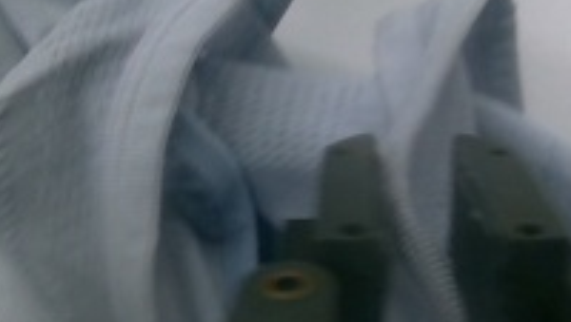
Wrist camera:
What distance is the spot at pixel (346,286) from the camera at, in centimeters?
7.4
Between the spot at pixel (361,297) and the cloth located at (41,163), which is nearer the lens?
spot at pixel (361,297)
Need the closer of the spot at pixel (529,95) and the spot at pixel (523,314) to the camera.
spot at pixel (523,314)
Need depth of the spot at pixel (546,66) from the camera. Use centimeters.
22.2
